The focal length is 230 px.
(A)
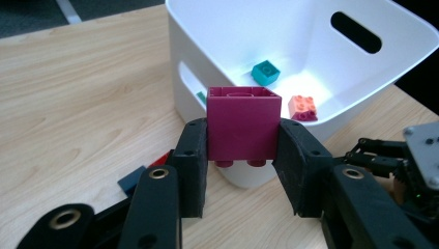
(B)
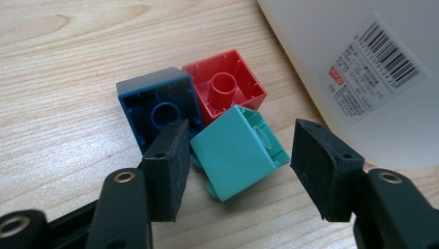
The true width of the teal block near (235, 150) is 3 centimetres.
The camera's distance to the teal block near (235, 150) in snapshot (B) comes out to 9 centimetres.
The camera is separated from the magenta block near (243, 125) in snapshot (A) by 10 centimetres.
